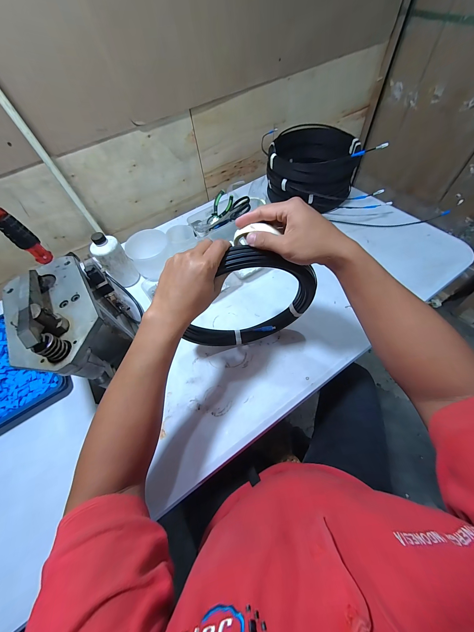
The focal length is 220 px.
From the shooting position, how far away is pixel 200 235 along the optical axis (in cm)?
71.9

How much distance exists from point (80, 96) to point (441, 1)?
4.126 feet

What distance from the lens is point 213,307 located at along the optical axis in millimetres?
612

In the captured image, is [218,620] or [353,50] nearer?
[218,620]

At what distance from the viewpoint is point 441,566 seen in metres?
0.166

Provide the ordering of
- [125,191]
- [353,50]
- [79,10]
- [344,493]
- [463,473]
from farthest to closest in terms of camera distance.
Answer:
[353,50] → [125,191] → [79,10] → [344,493] → [463,473]

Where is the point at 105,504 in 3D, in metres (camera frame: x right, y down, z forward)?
(-0.142, 0.204, 0.241)

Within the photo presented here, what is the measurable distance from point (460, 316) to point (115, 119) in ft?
5.893

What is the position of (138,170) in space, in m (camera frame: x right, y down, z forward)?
(-0.339, -0.502, 0.766)

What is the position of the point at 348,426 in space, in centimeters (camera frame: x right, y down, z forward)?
(28.1, 27.7, 55.9)

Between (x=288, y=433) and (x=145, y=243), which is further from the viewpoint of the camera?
(x=288, y=433)

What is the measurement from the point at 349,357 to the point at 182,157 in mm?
881

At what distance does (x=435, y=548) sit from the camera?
178 mm

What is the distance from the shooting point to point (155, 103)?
673 millimetres

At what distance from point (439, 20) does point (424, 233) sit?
856 millimetres

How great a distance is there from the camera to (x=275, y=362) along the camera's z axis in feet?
1.678

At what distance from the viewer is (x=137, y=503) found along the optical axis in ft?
0.862

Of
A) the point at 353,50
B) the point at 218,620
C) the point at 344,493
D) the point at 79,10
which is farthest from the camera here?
the point at 353,50

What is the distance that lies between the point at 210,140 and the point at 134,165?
30.1 centimetres

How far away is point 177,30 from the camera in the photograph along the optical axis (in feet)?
1.912

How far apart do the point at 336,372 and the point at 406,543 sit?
12.48 inches

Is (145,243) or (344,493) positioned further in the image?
(145,243)

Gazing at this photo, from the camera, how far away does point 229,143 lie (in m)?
0.888
